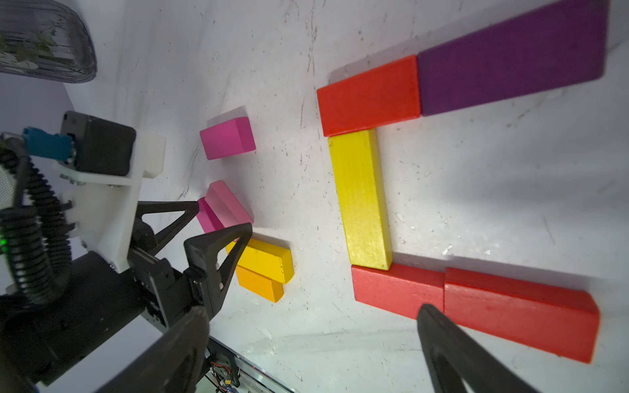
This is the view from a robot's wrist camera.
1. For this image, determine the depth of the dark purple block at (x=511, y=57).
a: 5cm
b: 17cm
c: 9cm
c
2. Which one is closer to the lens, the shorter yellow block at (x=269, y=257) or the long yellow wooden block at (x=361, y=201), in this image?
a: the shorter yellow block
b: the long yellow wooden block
b
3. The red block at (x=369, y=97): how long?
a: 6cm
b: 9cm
a
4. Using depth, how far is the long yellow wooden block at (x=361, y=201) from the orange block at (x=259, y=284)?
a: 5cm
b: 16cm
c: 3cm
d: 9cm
b
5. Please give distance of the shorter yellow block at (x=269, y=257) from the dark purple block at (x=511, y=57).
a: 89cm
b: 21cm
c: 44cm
b
